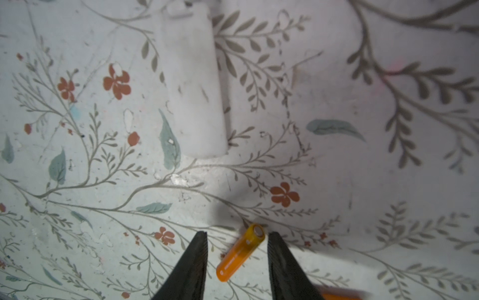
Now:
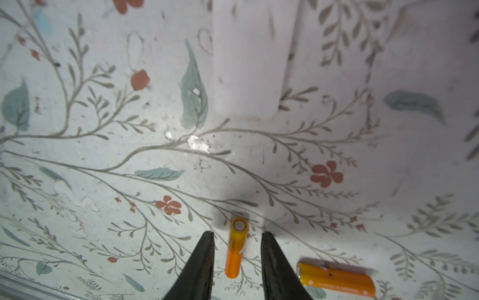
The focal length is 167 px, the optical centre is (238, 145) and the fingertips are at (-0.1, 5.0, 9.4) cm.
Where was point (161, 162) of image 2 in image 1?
[154, 198]
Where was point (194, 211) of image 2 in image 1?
[185, 239]
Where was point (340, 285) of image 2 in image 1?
out of view
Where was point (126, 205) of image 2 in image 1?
[132, 239]
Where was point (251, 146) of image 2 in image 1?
[217, 177]
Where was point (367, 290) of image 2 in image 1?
out of view
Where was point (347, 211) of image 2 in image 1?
[314, 227]
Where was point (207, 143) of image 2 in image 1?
[185, 178]
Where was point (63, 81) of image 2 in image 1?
[86, 146]
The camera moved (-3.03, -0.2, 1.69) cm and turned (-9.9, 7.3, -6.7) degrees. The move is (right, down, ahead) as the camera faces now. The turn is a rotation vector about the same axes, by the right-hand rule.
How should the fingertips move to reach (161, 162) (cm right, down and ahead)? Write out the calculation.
Same point in image 1: (154, 198)
Lens distortion: small
Corrected for the turn = (154, 198) rotated by (9.9, -7.3, 6.7) degrees = (125, 159)
Shift in x = 125 - 161 = -36 px
Pixels from centre = 125 - 238 = -113 px
Depth = (focal length * move right - pixels from centre * move ahead) / shift = (167 * (-3.03) - (-113) * 1.69) / (-36) = (-506.01 - (-190.97)) / (-36) = -315.04 / (-36) = 8.8 cm
Right of the camera = (x - centre x) * depth / focal length = (161 - 238) * 8.8 / 167 = -4.1 cm
Down from the camera = (y - centre y) * depth / focal length = (162 - 145) * 8.8 / 167 = 0.9 cm
From the fingertips = (right, down, depth) - fingertips = (-4.1, 0.9, 8.8) - (-0.1, 5.0, 9.4) = (-4.0, -4.1, -0.6) cm
Would the fingertips close on that exact spot? no
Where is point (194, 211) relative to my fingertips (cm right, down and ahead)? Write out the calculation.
Same point in image 1: (185, 239)
Lens distortion: small
Corrected for the turn = (185, 239) rotated by (9.9, -7.3, 6.7) degrees = (157, 200)
Shift in x = 157 - 194 = -37 px
Pixels from centre = 157 - 238 = -81 px
Depth = (focal length * move right - pixels from centre * move ahead) / shift = (167 * (-3.03) - (-81) * 1.69) / (-37) = (-506.01 - (-136.89)) / (-37) = -369.12 / (-37) = 10.0 cm
Right of the camera ~ -2.6 cm
Down from the camera ~ 3.6 cm
From the fingertips = (right, down, depth) - fingertips = (-2.6, 3.6, 10.0) - (-0.1, 5.0, 9.4) = (-2.5, -1.4, 0.6) cm
Would the fingertips close on that exact spot? maybe
